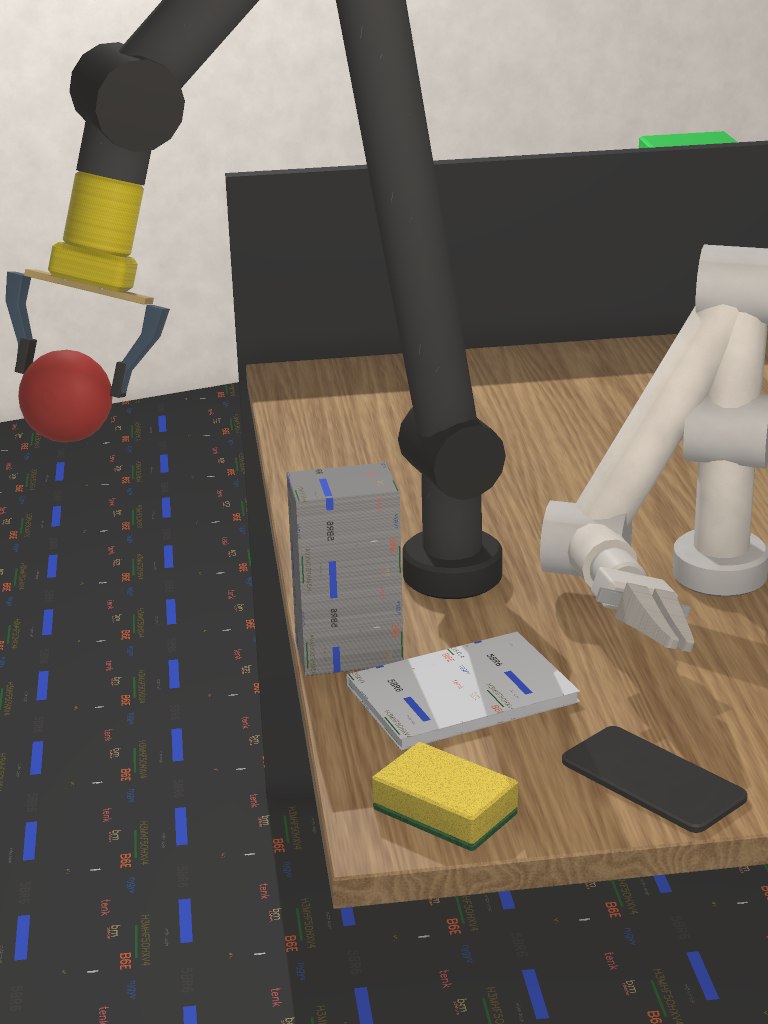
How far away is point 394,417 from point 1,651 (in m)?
1.183

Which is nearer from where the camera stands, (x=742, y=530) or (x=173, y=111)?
(x=173, y=111)

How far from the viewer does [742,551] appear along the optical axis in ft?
5.807

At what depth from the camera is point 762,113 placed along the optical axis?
446.3 centimetres

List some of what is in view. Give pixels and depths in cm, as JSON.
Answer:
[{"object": "sponge", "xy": [445, 795], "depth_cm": 142.0}, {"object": "book", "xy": [461, 689], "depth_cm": 160.3}]

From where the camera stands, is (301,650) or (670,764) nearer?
(670,764)

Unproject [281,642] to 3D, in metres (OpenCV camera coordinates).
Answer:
(-0.147, 0.187, 2.566)

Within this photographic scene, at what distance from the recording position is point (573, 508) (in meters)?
1.740

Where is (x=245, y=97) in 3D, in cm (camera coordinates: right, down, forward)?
(-30.5, -91.3, 394.5)

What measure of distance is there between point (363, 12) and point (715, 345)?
45.9 cm

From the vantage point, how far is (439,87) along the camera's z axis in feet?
13.480

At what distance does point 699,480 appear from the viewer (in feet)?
5.758

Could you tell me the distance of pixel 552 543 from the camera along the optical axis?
1.730 m

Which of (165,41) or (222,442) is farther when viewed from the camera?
(222,442)

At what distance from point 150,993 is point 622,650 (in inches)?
37.37

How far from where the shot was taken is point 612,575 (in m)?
1.617

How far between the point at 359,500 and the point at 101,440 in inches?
95.18

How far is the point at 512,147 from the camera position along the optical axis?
4.240m
